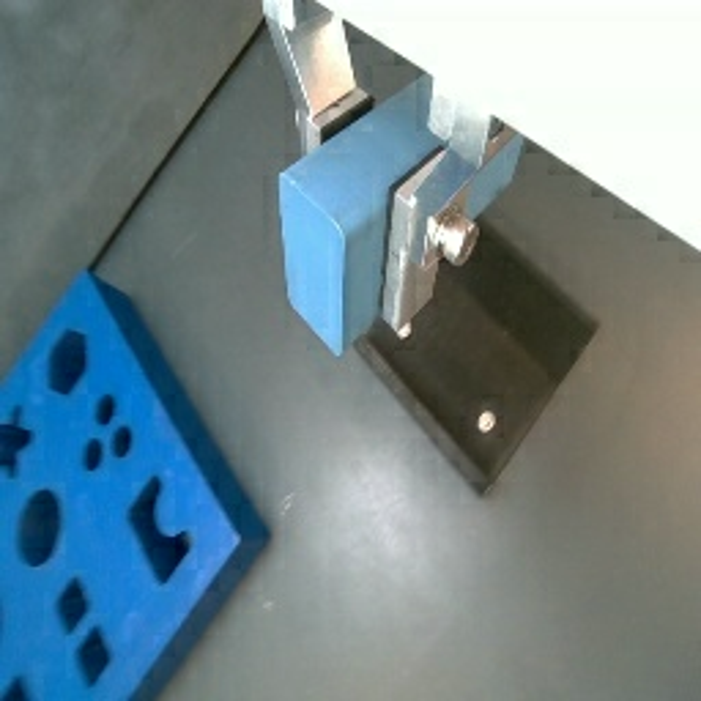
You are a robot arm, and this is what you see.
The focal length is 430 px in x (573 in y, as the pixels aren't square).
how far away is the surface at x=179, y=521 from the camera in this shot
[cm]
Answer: I'd say 29.2 cm.
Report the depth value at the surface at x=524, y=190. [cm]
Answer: Estimated at 32.2 cm.
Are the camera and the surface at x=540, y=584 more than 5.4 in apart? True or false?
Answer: True.
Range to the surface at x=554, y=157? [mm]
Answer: The surface at x=554, y=157 sits about 321 mm away.
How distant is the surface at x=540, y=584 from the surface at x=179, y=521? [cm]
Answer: My estimate is 24.0 cm.
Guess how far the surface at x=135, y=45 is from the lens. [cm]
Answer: Depth: 38.7 cm.
